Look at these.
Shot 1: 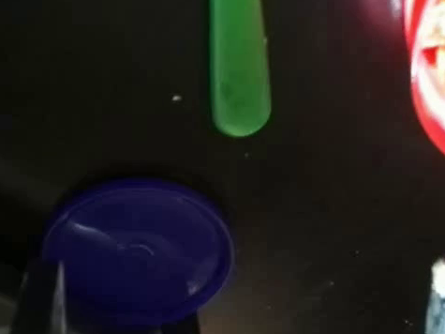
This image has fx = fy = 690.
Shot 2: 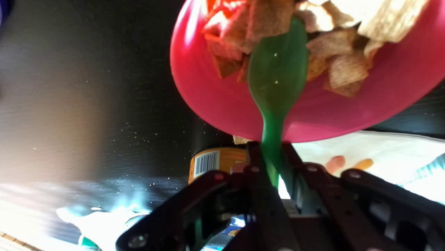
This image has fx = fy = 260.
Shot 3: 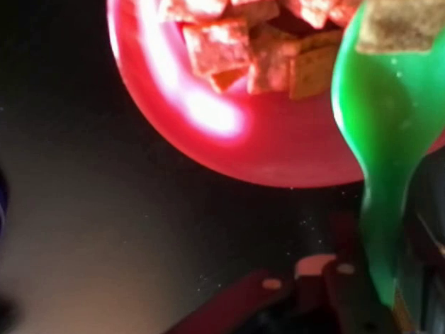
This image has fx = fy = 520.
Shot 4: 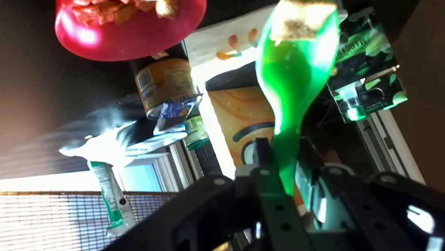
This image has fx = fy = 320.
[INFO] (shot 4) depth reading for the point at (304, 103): 14 cm
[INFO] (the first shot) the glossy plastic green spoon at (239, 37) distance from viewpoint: 26 cm
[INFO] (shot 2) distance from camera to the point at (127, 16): 15 cm
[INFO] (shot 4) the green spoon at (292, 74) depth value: 13 cm
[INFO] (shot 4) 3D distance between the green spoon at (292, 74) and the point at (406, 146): 173 cm
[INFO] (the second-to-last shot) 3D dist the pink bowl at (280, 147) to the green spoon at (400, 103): 8 cm
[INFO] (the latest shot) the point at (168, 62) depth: 45 cm
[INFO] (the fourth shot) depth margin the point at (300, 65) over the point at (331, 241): 4 cm
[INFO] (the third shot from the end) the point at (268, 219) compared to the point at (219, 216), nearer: The point at (268, 219)
